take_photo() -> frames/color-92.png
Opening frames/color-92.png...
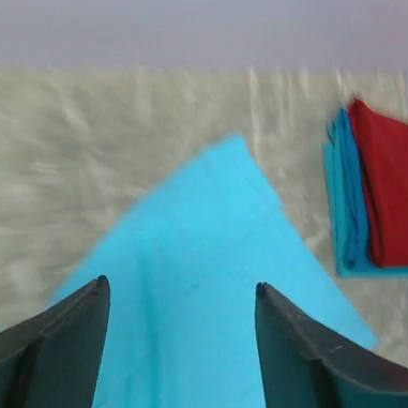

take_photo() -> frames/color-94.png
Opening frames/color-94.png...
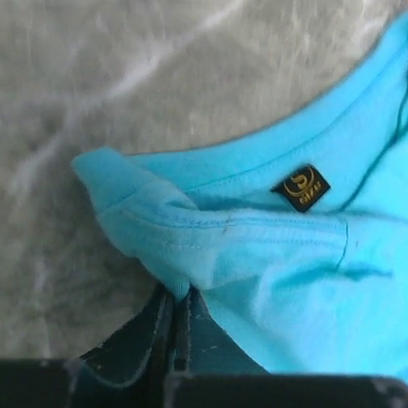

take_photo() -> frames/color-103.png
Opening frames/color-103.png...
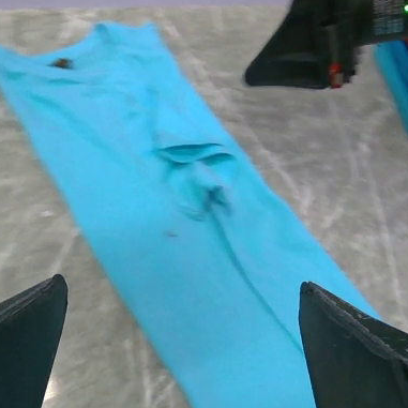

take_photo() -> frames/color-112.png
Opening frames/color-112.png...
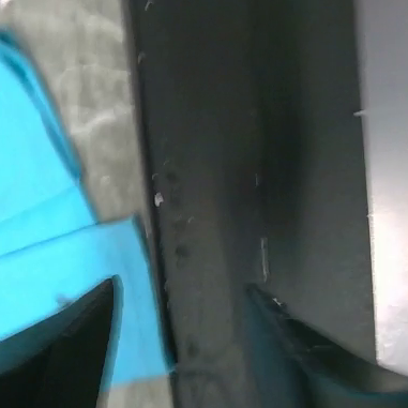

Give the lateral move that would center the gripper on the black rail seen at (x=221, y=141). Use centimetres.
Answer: 1.7cm right.
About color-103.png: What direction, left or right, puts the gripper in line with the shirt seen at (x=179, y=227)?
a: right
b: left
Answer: b: left
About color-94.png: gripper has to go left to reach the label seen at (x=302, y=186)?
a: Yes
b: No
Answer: b: No
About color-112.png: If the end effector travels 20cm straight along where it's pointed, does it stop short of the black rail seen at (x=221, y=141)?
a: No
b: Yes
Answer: a: No
